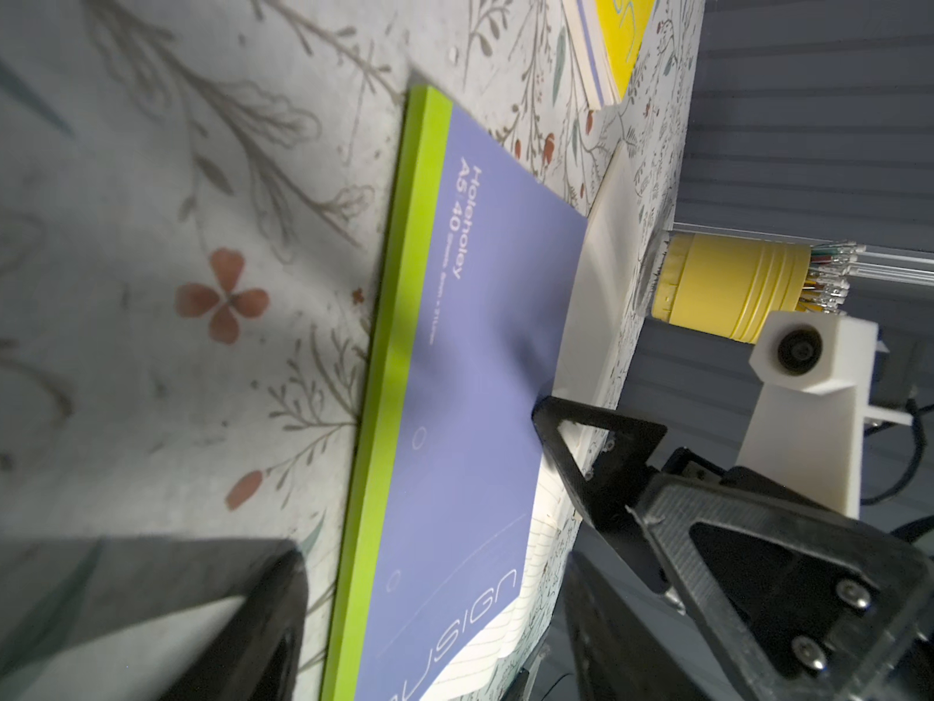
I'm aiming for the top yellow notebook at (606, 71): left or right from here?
right
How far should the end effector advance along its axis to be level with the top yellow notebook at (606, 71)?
13.3 centimeters
